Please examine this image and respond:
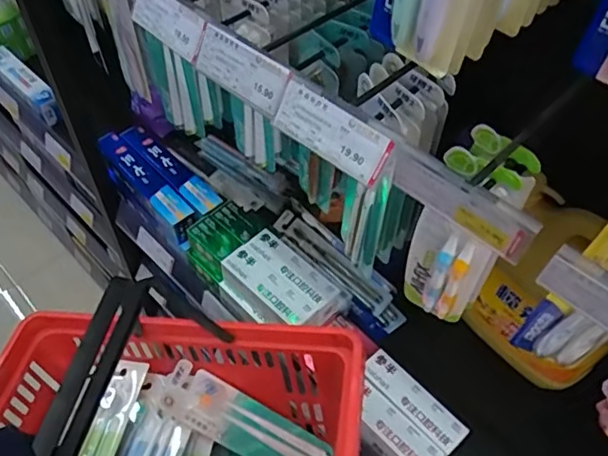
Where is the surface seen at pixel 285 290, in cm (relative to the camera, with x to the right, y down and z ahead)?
(-2.5, 8.4, 73.4)

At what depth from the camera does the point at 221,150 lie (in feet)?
3.311

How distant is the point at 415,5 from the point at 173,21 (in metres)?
0.252

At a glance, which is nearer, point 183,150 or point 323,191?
point 323,191

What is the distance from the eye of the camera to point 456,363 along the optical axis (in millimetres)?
1046

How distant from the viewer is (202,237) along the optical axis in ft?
2.606

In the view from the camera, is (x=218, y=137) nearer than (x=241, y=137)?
No

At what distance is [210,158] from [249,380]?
493 millimetres

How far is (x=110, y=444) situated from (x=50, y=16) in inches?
35.47

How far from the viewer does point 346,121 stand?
0.391 meters

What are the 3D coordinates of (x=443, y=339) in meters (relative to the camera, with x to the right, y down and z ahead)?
(0.263, 0.212, 1.047)

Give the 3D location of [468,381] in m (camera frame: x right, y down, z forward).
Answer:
(0.307, 0.288, 1.040)

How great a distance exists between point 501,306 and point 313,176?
12.49 inches

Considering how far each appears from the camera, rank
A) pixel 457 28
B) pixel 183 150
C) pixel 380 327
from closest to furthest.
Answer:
1. pixel 457 28
2. pixel 380 327
3. pixel 183 150

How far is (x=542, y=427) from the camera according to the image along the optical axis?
3.186 feet

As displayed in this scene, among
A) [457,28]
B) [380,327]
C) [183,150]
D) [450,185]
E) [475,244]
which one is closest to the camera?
[457,28]

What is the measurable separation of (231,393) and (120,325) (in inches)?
8.78

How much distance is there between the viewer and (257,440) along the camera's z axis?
655 mm

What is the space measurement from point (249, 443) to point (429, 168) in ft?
1.442

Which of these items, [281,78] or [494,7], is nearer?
[494,7]

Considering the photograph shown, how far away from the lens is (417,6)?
1.028ft

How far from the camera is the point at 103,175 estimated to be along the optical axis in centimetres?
145.4

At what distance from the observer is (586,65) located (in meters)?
0.362
